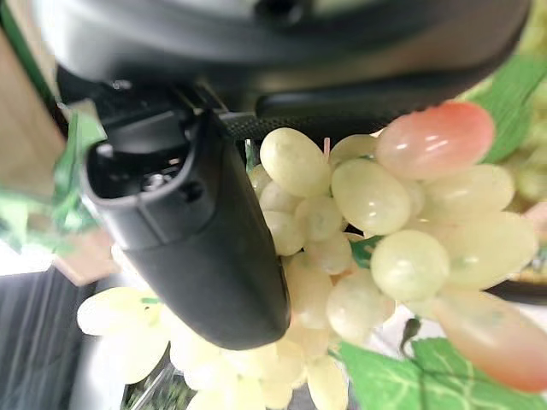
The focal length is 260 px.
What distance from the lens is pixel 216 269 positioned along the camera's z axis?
61 mm

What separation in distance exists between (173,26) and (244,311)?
0.216 feet

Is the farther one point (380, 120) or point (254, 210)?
point (380, 120)

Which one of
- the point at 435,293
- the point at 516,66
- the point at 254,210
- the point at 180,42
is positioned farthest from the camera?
the point at 516,66

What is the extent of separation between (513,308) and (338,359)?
0.219 feet

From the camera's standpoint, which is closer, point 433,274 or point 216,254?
point 216,254

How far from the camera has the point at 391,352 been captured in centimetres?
10.0

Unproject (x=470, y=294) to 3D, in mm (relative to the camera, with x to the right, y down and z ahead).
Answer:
(71, 29, 90)

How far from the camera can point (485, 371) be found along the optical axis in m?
0.081

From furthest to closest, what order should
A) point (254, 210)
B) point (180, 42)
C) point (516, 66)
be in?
point (516, 66)
point (254, 210)
point (180, 42)

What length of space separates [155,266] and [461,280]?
102mm

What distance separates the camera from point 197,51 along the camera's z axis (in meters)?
0.040

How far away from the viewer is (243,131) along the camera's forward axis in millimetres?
98

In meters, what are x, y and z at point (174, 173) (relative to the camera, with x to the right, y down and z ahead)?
(-0.019, -0.008, 0.051)

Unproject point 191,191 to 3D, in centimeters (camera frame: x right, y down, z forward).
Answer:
(-1.6, -0.4, 5.0)

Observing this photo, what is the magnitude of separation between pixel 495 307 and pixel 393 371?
4.2 centimetres

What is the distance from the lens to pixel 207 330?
7.7 cm

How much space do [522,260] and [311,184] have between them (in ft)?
0.260

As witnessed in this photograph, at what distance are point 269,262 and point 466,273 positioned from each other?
73 mm

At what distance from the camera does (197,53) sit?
4.1cm

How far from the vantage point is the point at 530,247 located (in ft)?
0.287

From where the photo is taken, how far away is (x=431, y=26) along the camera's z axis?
40 millimetres

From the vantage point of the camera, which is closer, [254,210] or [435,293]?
[254,210]
